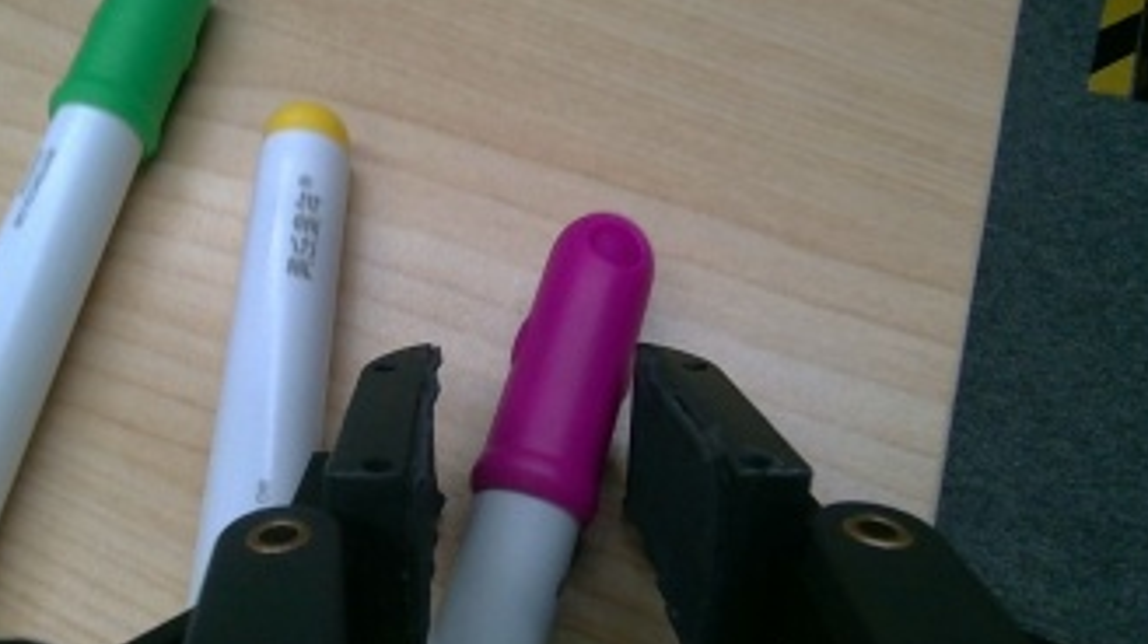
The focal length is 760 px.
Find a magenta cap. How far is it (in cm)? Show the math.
Pixel: (540, 460)
Endpoints: (532, 495), (621, 219)
Size in pixels = √((621 − 532)² + (495 − 219)²) = 290 px
True size ≈ 3.8 cm
Depth = focal length × true size ÷ size in pixels = 760 × 3.8 ÷ 290 = 10.0 cm
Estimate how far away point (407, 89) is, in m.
0.147
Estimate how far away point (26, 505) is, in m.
0.114
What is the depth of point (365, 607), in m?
0.070
